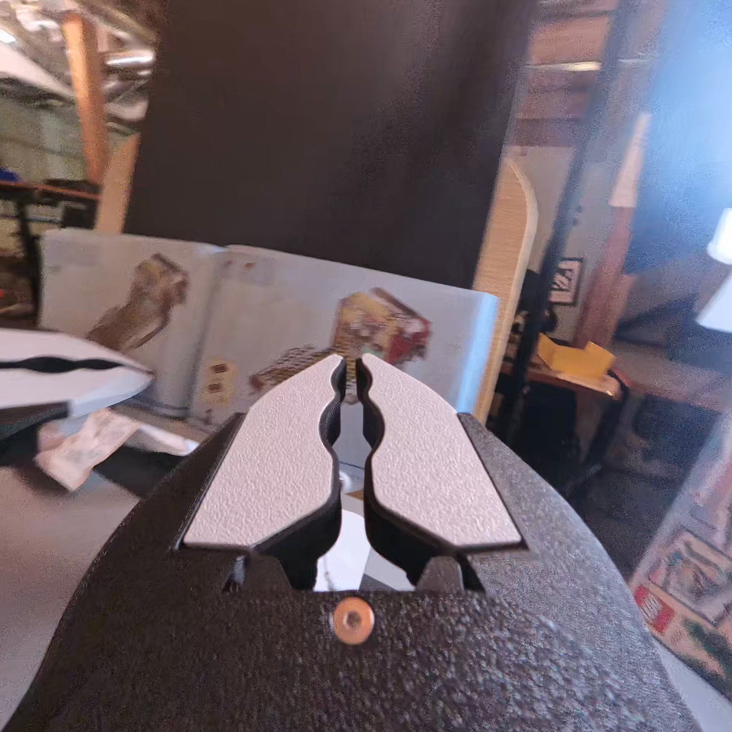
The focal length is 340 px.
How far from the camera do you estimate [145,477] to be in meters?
0.410

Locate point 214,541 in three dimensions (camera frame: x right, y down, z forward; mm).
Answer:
(-28, 33, 61)

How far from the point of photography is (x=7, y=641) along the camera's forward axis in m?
0.228

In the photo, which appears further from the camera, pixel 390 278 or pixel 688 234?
pixel 688 234

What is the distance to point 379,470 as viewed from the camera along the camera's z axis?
78mm

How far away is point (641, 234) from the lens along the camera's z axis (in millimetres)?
341

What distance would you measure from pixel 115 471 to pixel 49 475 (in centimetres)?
6.6

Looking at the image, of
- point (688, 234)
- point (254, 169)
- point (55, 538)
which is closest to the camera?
point (254, 169)

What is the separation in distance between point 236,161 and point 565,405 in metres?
1.884

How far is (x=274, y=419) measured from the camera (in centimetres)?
9.2

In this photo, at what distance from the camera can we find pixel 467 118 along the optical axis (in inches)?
8.61

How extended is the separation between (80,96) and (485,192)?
199.81 inches

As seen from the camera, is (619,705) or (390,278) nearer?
(619,705)

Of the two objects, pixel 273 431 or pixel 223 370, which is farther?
pixel 223 370

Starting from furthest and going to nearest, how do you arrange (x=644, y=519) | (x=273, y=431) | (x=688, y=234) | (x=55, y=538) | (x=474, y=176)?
(x=644, y=519), (x=688, y=234), (x=55, y=538), (x=474, y=176), (x=273, y=431)

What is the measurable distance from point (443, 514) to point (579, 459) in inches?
81.50

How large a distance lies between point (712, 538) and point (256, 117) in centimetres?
49.0

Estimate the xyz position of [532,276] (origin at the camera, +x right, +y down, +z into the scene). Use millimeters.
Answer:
(597, -318, 1285)

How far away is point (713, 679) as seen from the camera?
288mm

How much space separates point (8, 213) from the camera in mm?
4681

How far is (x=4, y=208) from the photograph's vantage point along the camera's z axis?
466.8 centimetres

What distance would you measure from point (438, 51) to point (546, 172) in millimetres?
3892

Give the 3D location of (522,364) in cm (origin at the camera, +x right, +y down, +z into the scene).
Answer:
(50.2, 0.0, 113.6)
